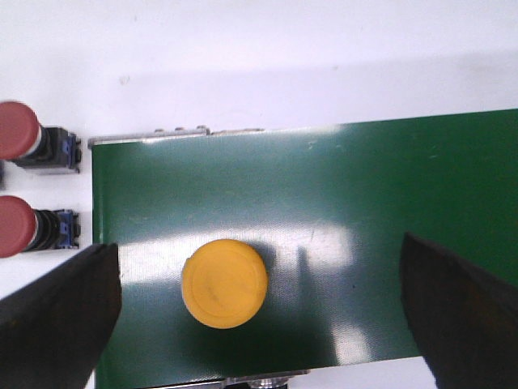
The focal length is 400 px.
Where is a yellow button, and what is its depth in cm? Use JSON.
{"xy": [224, 282], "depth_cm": 17.9}
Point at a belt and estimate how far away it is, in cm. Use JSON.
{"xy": [363, 186], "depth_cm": 25.5}
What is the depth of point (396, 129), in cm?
26.1
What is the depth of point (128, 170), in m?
0.253
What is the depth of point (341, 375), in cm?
29.7
